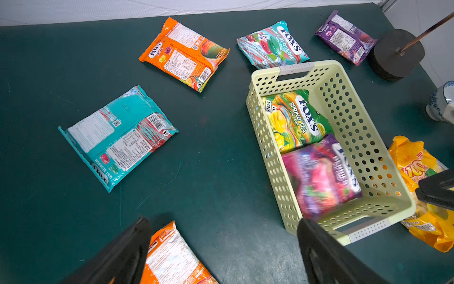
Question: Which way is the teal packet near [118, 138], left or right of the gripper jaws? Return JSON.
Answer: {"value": "left"}

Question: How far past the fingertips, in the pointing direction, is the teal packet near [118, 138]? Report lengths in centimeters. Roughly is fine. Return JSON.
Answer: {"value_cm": 19}

